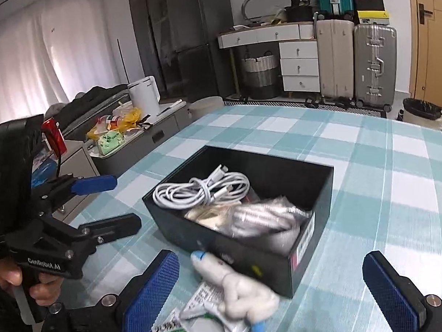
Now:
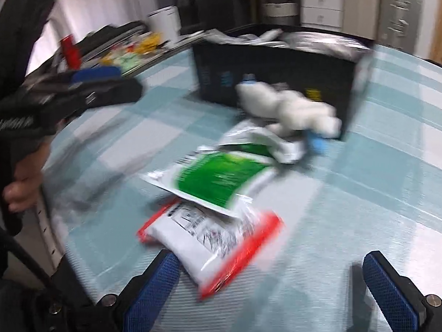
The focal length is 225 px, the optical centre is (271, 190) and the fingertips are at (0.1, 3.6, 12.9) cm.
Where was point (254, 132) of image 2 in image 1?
[207, 308]
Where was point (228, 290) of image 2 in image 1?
out of view
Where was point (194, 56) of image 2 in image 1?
[151, 214]
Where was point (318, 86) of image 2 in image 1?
[258, 263]
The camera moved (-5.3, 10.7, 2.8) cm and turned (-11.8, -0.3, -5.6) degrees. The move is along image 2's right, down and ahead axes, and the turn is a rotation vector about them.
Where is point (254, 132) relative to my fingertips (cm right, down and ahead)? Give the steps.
Match in image 1: (207, 308)
Lens distortion: too large to triangulate
Estimated depth ~ 16.7 cm
Right of the camera ~ -1.3 cm
Down from the camera ~ -4.5 cm
Offset = (right, down, depth) - fingertips = (-1.3, -4.5, 16.7) - (0.1, 3.6, 12.9) = (-1.4, -8.1, 3.8) cm
Between the fingers? no
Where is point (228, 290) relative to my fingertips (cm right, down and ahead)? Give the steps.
Match in image 1: out of view, so can't triangulate
Estimated depth ~ 11.4 cm
Right of the camera ~ -2.4 cm
Down from the camera ~ 5.5 cm
Offset = (right, down, depth) - fingertips = (-2.4, 5.5, 11.4) - (0.1, 3.6, 12.9) = (-2.5, 1.9, -1.5) cm
Between the fingers? maybe
